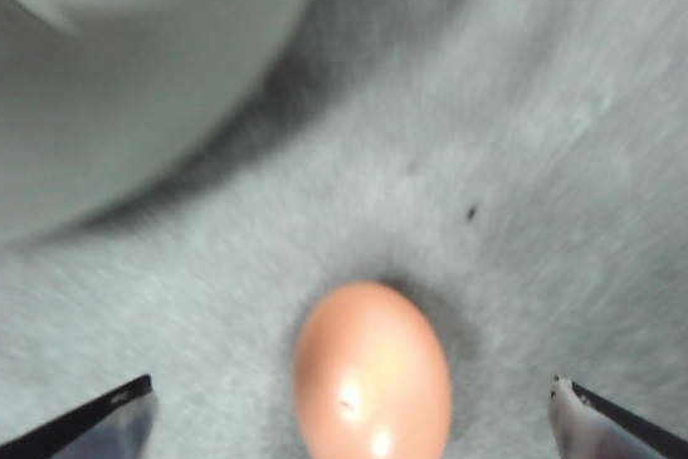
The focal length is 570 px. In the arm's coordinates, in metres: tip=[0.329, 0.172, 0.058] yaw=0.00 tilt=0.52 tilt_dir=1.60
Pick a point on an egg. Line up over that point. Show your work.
Egg: pixel (372, 389)
Going straight down, the gripper lands at: (355, 387)
Error right in the image ≈ 0.005 m
Error up in the image ≈ 0.000 m
Image right, in the arm's axes = (cos(yaw), sin(yaw)) = (cos(0.00), sin(0.00)) = (1.000, 0.000)
Image up, in the arm's axes = (-sin(yaw), cos(yaw)) = (0.000, 1.000)
Move = error right × image right + error up × image up = 0.005 × (1.000, 0.000) + 0.000 × (0.000, 1.000) = (0.005, 0.000) m
Target = tip + move = (0.329, 0.172) + (0.005, 0.000) = (0.334, 0.172) m
Length of the move = √(0.005² + 0.000²) = 0.005 m
Lined up before the move (within 0.02 m)? 0.005 < 0.02, so yes
